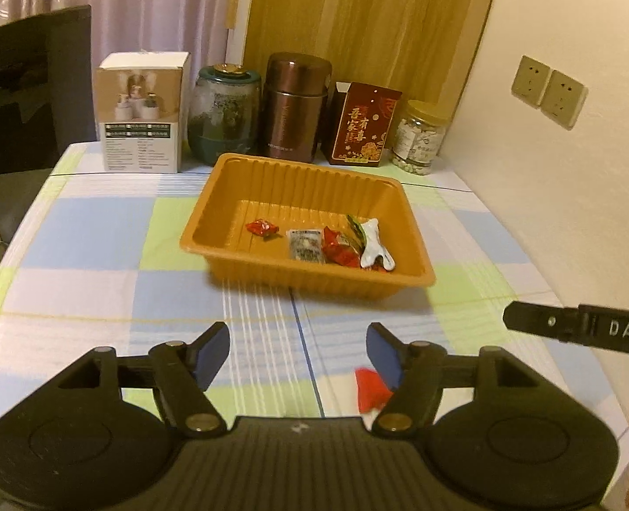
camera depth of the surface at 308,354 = 32.5 cm
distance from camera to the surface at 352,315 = 37.2 cm
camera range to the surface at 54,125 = 51.6 cm
